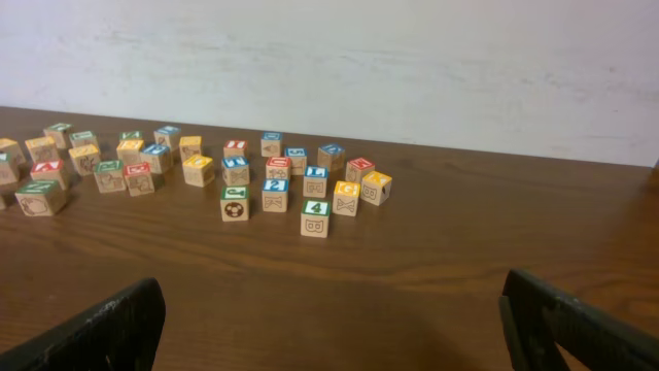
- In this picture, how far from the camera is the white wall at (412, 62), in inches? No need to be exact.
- 22 in.
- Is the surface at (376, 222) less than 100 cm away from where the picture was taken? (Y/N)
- Y.
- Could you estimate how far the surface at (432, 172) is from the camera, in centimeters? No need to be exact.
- 53 cm.
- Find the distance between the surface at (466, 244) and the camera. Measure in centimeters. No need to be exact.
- 39 cm.
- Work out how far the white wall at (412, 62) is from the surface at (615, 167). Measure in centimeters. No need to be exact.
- 42 cm.
